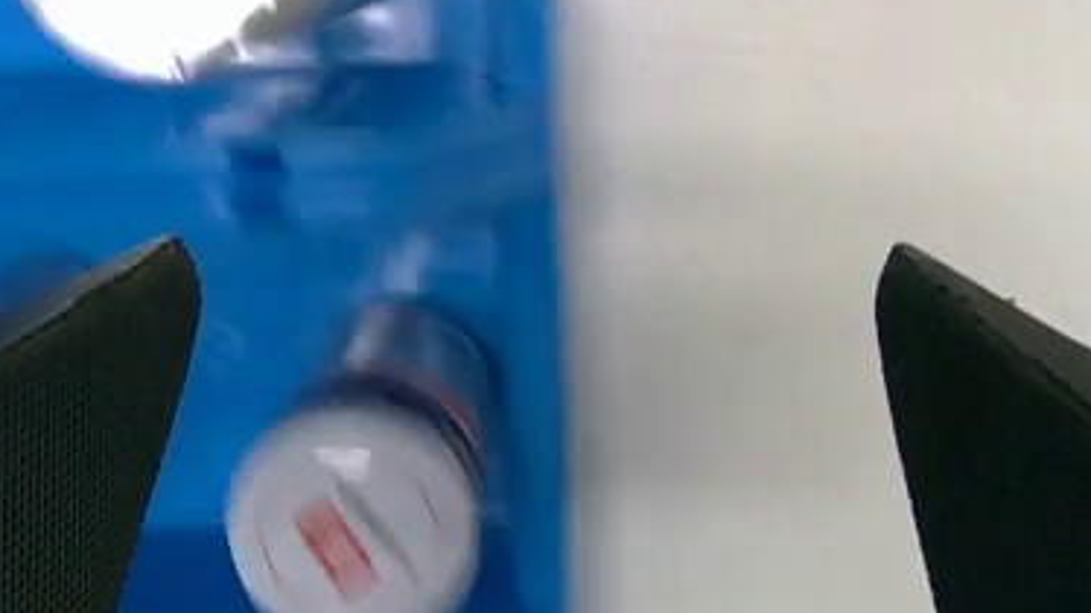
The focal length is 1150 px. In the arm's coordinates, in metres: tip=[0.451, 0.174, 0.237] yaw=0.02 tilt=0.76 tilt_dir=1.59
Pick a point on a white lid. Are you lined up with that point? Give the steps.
White lid: pixel (351, 521)
Where the gripper would land, going straight down: (566, 105)
Error right in the picture ≈ -0.052 m
Error up in the picture ≈ -0.096 m
Picture right, in the arm's axes = (cos(yaw), sin(yaw)) = (cos(0.02), sin(0.02)) = (1.000, 0.020)
Picture up, in the arm's axes = (-sin(yaw), cos(yaw)) = (-0.020, 1.000)
Move = error right × picture right + error up × picture up = -0.052 × (1.000, 0.020) + (-0.096) × (-0.020, 1.000) = (-0.050, -0.097) m
Goal = tip + move = (0.451, 0.174) + (-0.050, -0.097) = (0.401, 0.077) m
Length of the move = √((-0.050)² + (-0.097)²) = 0.109 m
Lined up (within 0.02 m)? 0.109 ≥ 0.02, so no
